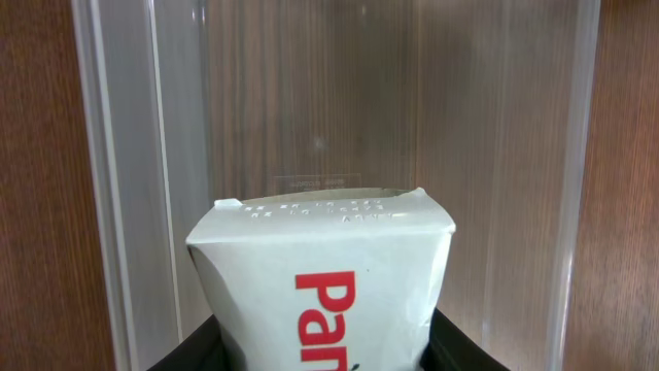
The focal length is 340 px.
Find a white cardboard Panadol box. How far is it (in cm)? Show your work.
Position in the image: (321, 262)
Edges: (201, 279), (441, 279)
Size in pixels = 441 − 201 = 240 px
Physical size ≈ 4.9 cm
Depth = focal length × physical size ÷ size in pixels = 340 × 4.9 ÷ 240 = 6.9 cm
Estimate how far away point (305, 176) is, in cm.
18.6
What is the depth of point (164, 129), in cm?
16.9
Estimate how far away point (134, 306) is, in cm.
17.9
